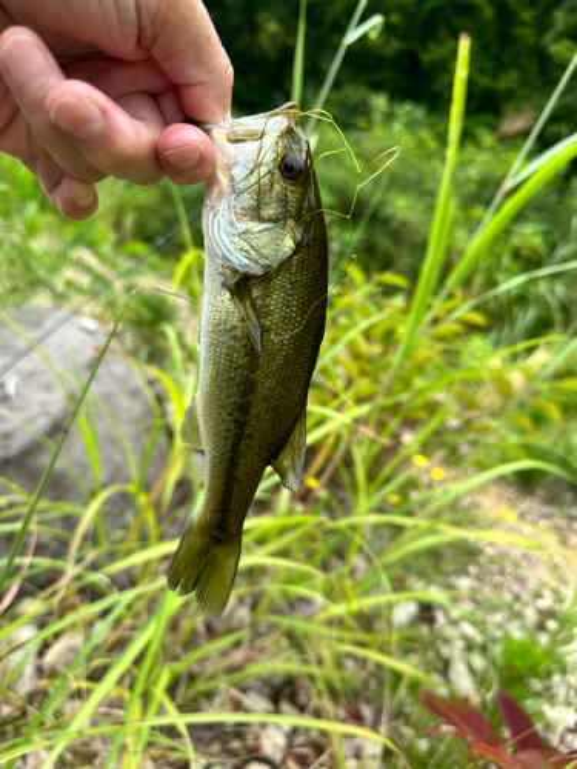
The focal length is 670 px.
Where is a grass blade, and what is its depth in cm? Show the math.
Position in the image: (442, 208)
Endpoints: (396, 371), (470, 39)
Apparent span = √((470 − 396)² + (371 − 39)²) = 340 px
True span ≈ 18.0 cm
Depth = focal length × true span / apparent span = 670 × 18.0 / 340 = 35.5 cm
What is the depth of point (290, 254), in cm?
22.9
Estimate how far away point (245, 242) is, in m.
0.233
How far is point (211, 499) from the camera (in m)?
0.245
